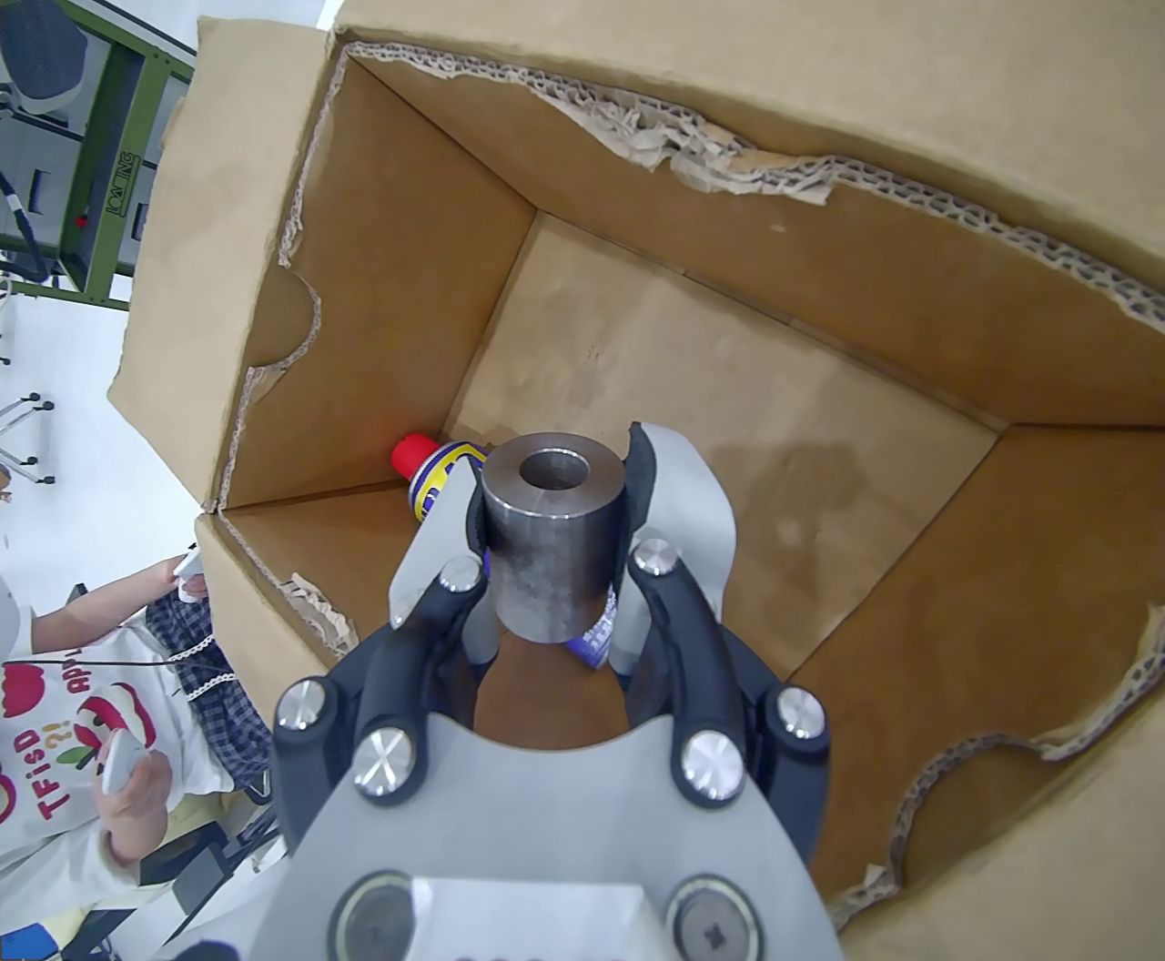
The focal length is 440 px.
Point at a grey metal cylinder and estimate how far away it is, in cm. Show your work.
Location: (540, 469)
Edge pixels: (552, 433), (552, 642)
Size in the image = 642 − 433 = 209 px
True size ≈ 6.0 cm
Depth = focal length × true size / size in the image = 440 × 6.0 / 209 = 12.6 cm
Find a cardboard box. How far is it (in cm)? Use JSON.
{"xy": [867, 251], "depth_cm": 11.2}
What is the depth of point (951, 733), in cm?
11.3
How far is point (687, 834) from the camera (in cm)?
5.2
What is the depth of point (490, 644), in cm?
9.2
